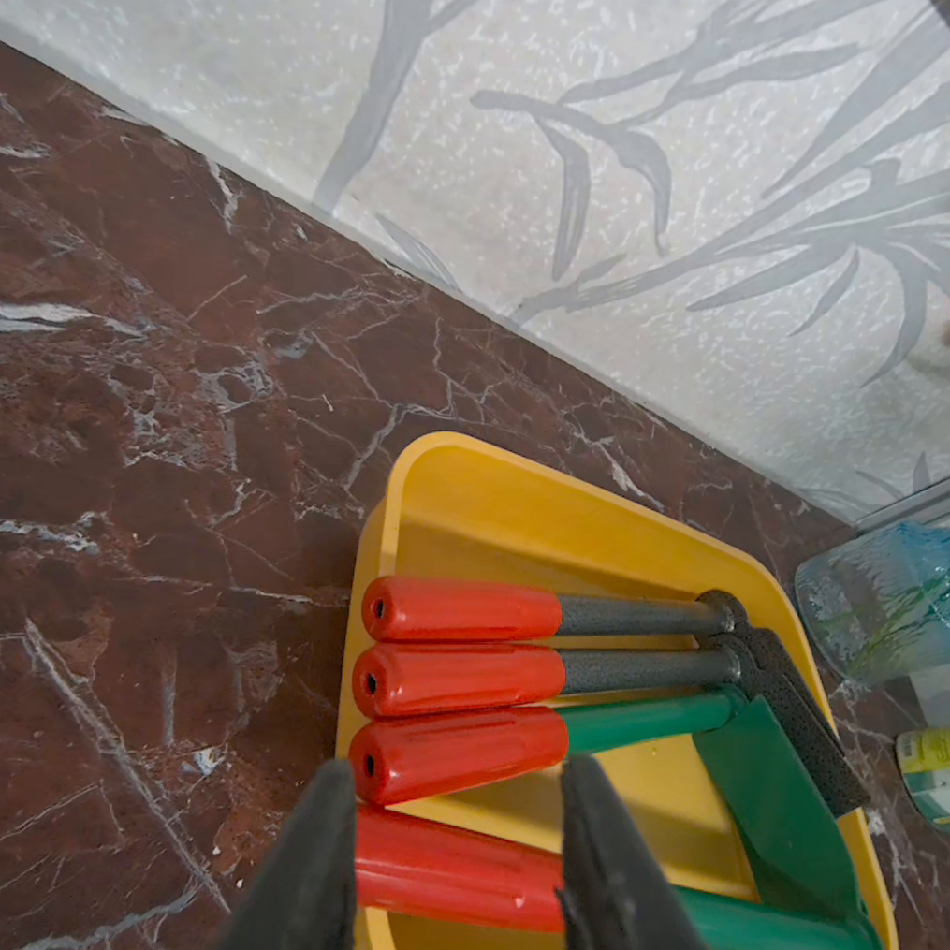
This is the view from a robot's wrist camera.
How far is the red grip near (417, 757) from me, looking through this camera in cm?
Roughly 22.4 centimeters.
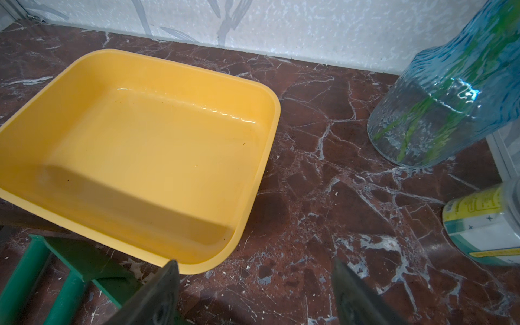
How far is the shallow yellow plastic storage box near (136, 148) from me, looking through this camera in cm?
Roughly 30.9 centimeters.
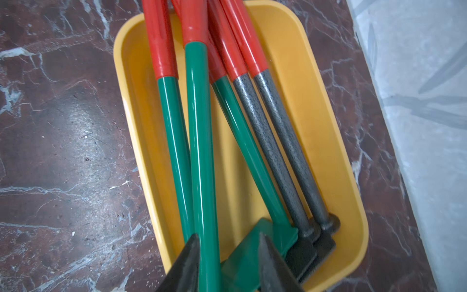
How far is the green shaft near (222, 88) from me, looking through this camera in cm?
Roughly 19.5 centimeters.
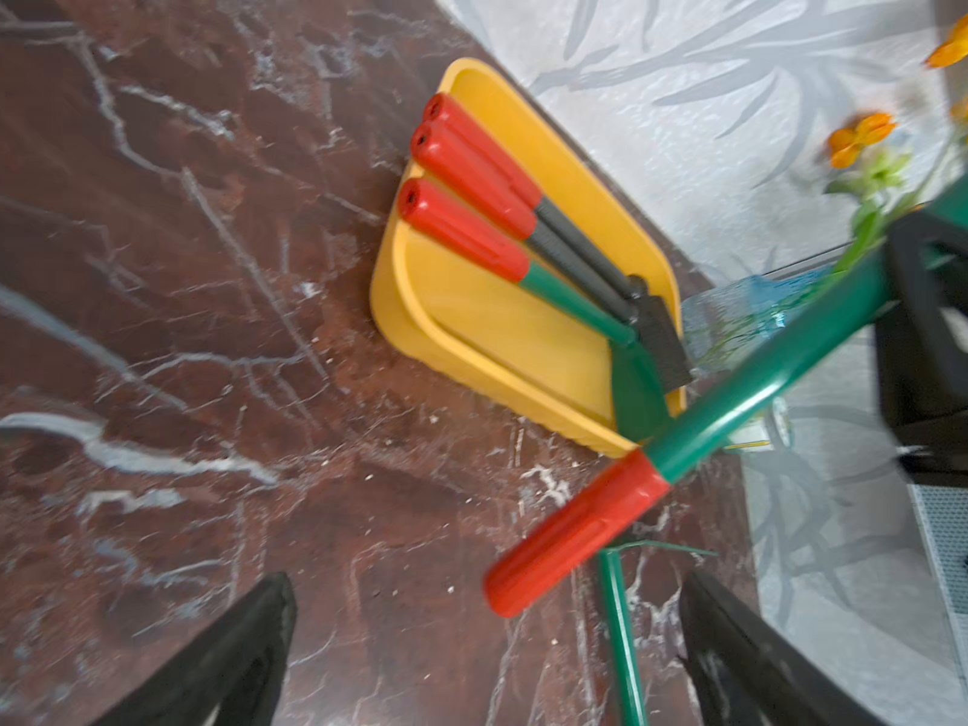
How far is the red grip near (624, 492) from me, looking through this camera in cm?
Roughly 19.9 centimeters.
